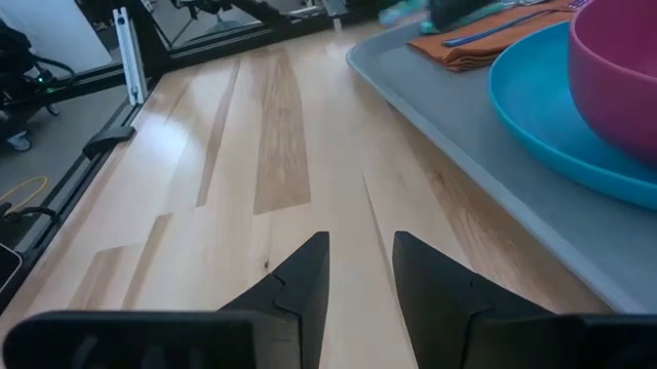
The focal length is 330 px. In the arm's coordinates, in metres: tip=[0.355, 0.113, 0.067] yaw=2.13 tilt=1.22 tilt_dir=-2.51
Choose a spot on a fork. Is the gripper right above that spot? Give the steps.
Fork: at (466, 39)
Where the gripper would land: (383, 350)
Error right in the image ≈ 0.137 m
Error up in the image ≈ 0.327 m
Image right, in the arm's axes = (cos(yaw), sin(yaw)) = (cos(2.13), sin(2.13)) = (-0.531, 0.848)
Image up, in the arm's axes = (-sin(yaw), cos(yaw)) = (-0.848, -0.531)
Move = error right × image right + error up × image up = 0.137 × (-0.531, 0.848) + 0.327 × (-0.848, -0.531) = (-0.350, -0.057) m
Goal = tip + move = (0.355, 0.113) + (-0.350, -0.057) = (0.005, 0.056) m
Length of the move = √((-0.350)² + (-0.057)²) = 0.355 m
Lined up (within 0.02 m)? 0.355 ≥ 0.02, so no
